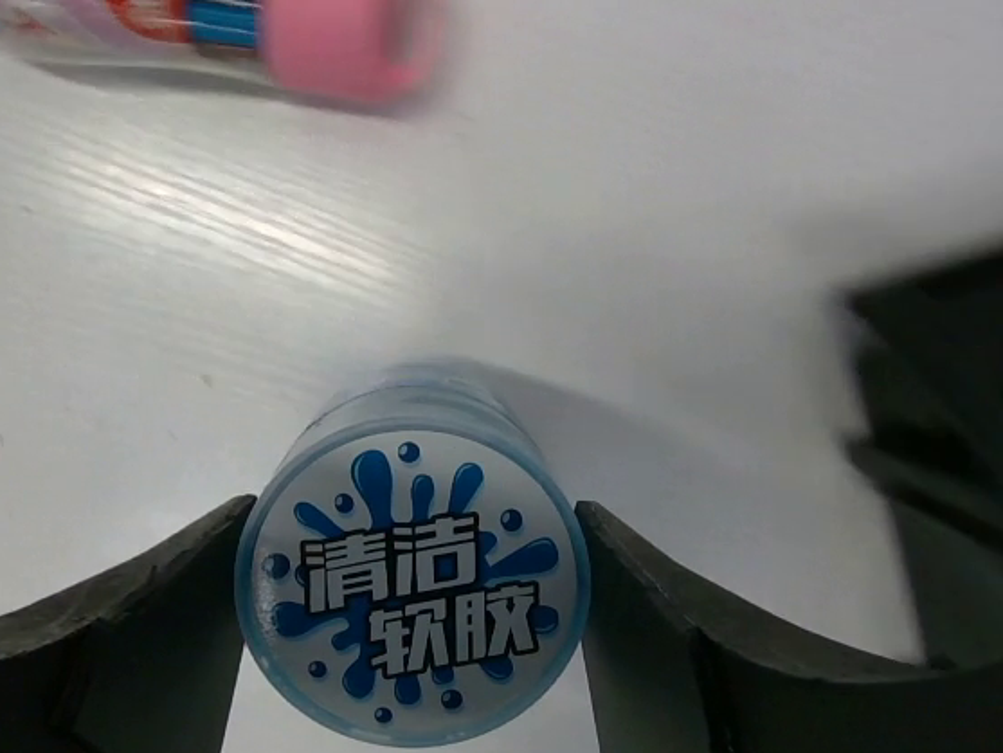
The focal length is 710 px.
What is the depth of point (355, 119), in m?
0.209
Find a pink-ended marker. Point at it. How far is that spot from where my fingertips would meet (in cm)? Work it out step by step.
Where the fingertips would meet: at (414, 518), depth ≈ 14.9 cm
Pink-ended marker: at (332, 49), depth ≈ 17.4 cm
Ahead = object depth - fingertip depth = 17.4 - 14.9 = 2.5 cm
Right of the fingertips ≈ -2.1 cm
Down from the fingertips ≈ -11.3 cm
Distance = sqrt(ahead^2 + right^2 + down^2) = sqrt(2.5^2 + (-2.1)^2 + (-11.3)^2) = 11.8 cm
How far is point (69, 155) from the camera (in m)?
0.210
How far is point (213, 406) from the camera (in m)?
0.227
